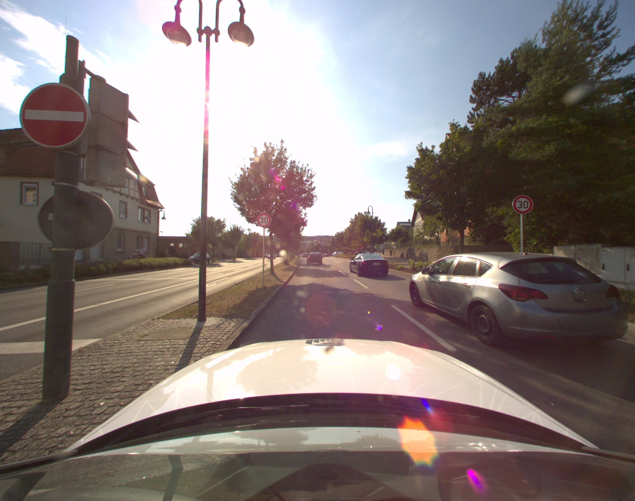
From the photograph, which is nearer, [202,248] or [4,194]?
[202,248]

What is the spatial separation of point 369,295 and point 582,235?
8652 millimetres

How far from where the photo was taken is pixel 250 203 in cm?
1255

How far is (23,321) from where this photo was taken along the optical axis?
17.7 ft

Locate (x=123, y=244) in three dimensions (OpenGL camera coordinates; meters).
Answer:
(-18.55, 0.46, -22.25)

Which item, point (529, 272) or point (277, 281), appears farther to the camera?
point (277, 281)

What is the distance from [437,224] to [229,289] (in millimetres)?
10287

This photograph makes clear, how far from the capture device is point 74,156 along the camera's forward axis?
2.35 meters

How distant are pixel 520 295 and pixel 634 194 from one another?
25.8 feet

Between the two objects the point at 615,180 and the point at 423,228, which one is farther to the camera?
the point at 423,228

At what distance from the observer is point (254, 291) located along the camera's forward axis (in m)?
8.40

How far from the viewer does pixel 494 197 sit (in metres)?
9.39

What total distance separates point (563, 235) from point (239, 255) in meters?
68.8

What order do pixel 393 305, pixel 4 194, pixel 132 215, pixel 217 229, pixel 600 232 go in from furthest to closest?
pixel 217 229 → pixel 132 215 → pixel 4 194 → pixel 600 232 → pixel 393 305

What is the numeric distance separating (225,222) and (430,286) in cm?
3768

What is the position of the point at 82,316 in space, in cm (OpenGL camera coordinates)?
(-586, -164, -582)

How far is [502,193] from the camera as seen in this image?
898 cm

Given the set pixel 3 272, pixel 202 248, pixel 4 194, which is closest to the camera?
pixel 202 248

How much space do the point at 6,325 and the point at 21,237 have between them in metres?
17.7

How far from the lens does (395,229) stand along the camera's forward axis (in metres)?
65.5

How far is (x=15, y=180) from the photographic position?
53.5 ft

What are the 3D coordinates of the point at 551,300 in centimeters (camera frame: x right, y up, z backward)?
(288, -64, -298)

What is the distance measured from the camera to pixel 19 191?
16.3 meters
